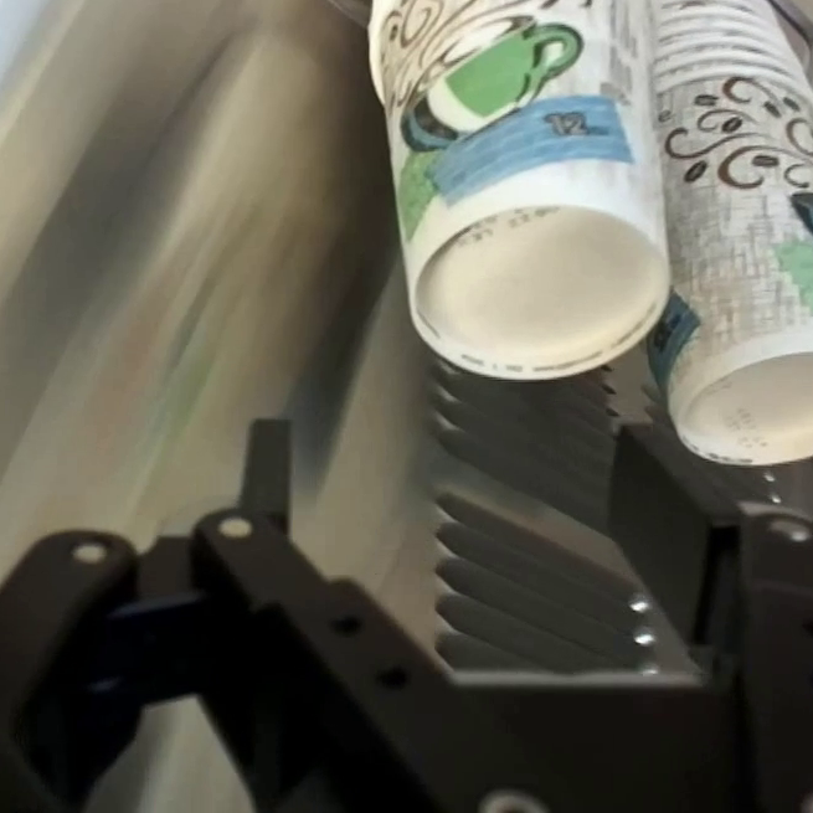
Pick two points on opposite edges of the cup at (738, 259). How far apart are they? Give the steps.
True size ≈ 13.0 cm
Edge pixels: (686, 83), (798, 458)
Apparent size = √((798 − 686)² + (458 − 83)²) = 391 px
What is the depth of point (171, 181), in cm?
31.1
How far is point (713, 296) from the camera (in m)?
0.270
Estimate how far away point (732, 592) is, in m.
0.114
